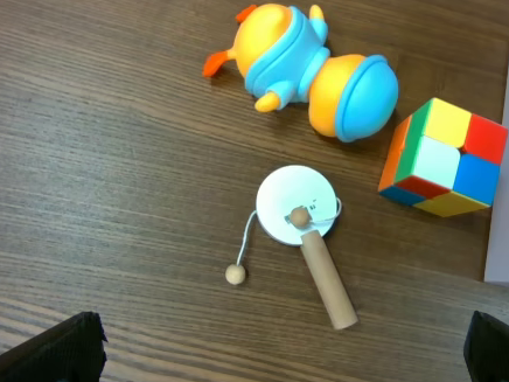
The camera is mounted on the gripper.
Input: To avoid crossing, the arm entering from the image's left edge should take which object, the wooden handle or the colour cube @ (440, 174)?
Output: the wooden handle
Input: If the robot finishes with the colour cube @ (440, 174) and moves on to the wooden handle, is its sideways motion in the image to the right or left?
Output: left
